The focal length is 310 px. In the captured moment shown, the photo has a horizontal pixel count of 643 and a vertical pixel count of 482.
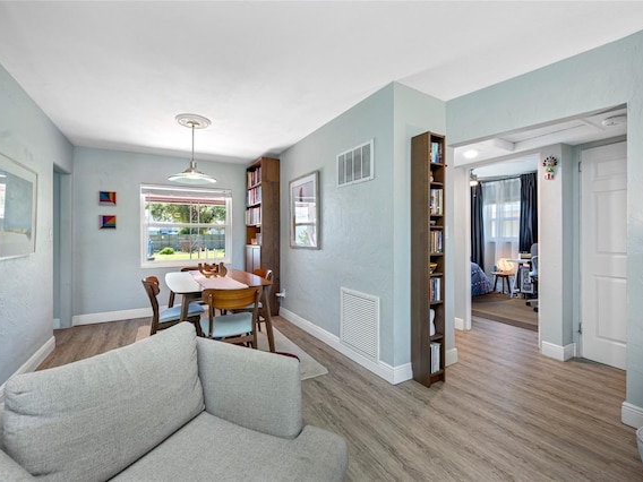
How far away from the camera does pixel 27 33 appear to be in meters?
1.94

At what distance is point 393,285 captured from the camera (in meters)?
2.65

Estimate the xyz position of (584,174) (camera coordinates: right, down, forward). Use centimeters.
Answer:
(269, -68, 324)

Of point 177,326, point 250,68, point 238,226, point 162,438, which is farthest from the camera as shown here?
point 238,226

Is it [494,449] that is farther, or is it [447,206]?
[447,206]

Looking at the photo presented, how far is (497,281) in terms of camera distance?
22.9 ft

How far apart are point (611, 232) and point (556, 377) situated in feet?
4.86

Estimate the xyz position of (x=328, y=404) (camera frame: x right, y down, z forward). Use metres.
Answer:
(0.05, 1.21, 2.30)

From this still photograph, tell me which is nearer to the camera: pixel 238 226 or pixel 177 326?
pixel 177 326

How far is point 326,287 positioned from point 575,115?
2.63m

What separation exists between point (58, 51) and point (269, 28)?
1.51 meters

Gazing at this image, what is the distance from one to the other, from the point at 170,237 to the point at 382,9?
4.42 m

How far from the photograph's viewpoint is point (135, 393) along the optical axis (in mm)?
1141

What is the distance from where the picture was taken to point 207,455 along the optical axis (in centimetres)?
114

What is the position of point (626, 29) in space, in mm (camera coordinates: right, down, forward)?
(1871, -1296, 1953)

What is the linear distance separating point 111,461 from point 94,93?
9.73 ft

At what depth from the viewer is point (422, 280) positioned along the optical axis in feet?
8.45

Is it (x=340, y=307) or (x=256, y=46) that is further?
(x=340, y=307)

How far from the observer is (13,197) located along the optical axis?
2422 mm

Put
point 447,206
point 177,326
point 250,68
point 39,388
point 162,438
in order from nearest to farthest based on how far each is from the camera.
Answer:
1. point 39,388
2. point 162,438
3. point 177,326
4. point 250,68
5. point 447,206

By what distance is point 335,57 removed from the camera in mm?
2240

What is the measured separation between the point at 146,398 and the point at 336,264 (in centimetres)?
243

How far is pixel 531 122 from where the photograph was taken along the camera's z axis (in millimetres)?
2418
